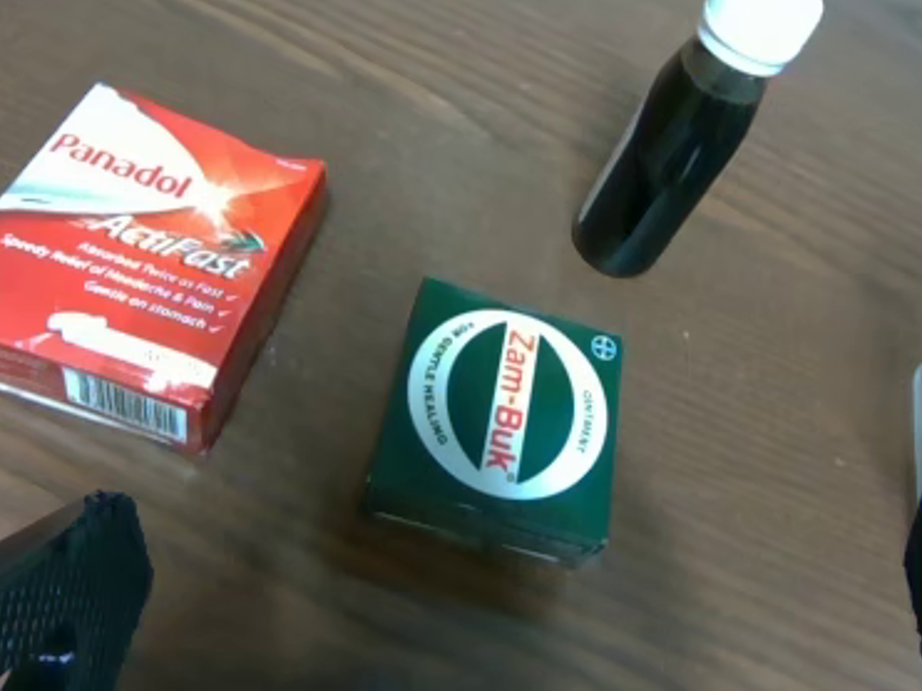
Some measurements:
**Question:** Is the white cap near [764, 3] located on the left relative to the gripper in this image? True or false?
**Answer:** false

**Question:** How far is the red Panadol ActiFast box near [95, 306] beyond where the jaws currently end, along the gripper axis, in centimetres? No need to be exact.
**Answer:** Roughly 10 cm ahead of the tips.

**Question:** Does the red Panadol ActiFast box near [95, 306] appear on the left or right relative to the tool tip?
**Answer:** I'd say left.

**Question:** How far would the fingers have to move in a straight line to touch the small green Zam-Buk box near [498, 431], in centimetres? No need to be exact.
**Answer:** Distance is 12 cm.

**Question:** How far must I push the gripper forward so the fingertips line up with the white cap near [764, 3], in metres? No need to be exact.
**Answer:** 0.15 m ahead.

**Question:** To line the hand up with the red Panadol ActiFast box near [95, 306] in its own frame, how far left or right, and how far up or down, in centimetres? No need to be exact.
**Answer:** The gripper should go 10 cm left and 3 cm down.

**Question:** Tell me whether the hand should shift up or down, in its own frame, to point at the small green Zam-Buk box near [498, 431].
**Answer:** In gripper coordinates, the vertical direction toward the small green Zam-Buk box near [498, 431] is down.

